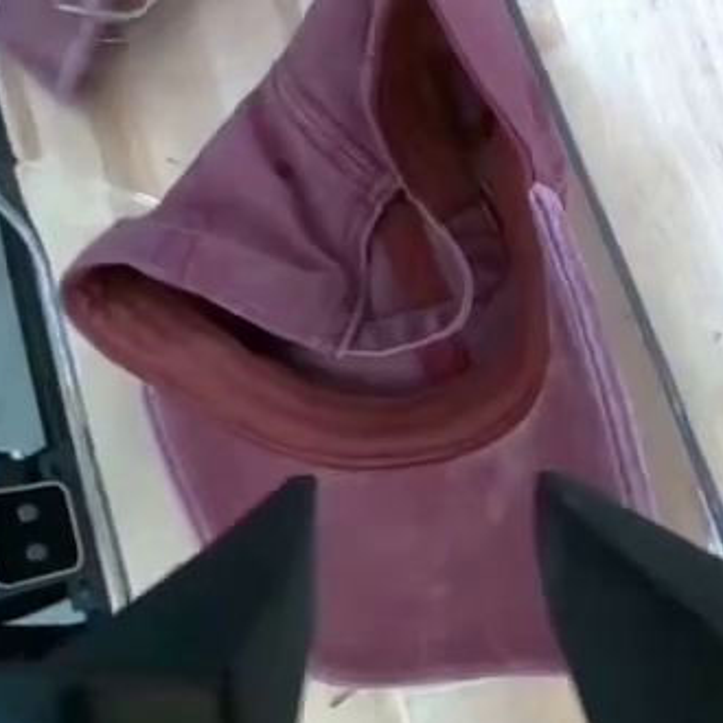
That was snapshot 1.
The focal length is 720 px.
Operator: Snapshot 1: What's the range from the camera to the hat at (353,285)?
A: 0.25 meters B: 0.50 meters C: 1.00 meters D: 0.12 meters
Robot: A
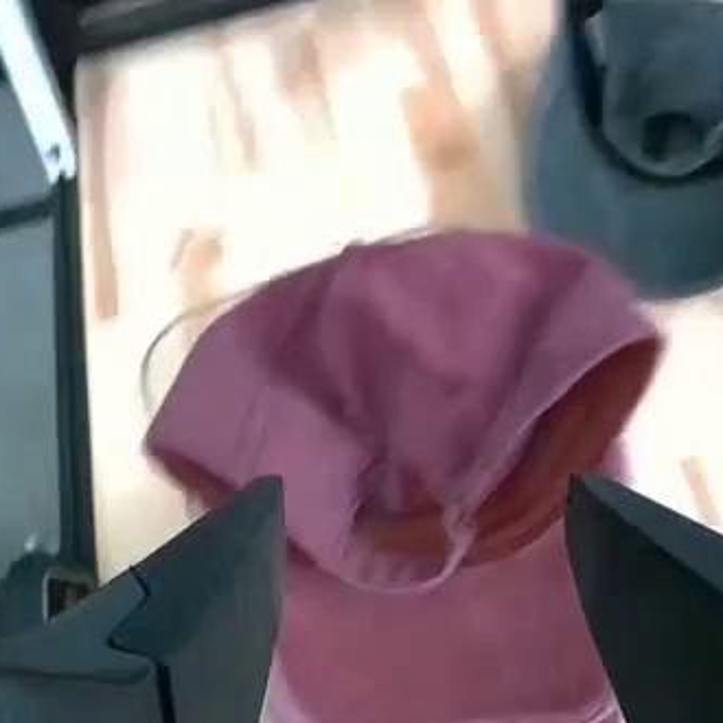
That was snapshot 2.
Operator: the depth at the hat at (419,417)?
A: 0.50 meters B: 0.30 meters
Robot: B
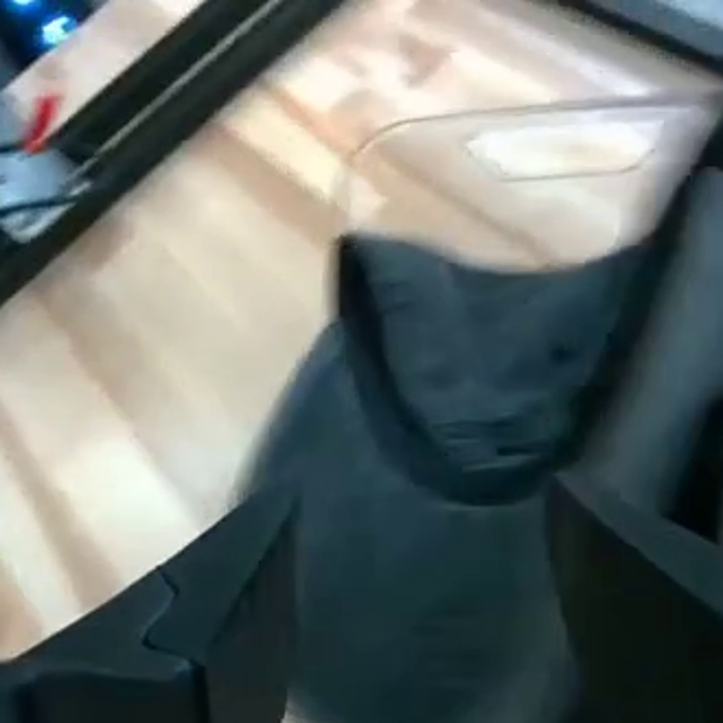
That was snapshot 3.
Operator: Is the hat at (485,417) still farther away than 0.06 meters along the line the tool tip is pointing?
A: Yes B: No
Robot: A
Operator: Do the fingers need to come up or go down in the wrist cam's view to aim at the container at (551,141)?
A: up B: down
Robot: A
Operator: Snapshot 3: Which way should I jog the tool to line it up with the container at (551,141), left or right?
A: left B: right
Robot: B
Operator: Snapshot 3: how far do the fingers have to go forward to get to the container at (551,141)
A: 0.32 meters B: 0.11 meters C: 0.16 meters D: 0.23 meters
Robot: A
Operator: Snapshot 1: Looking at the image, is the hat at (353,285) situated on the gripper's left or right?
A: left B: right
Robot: A
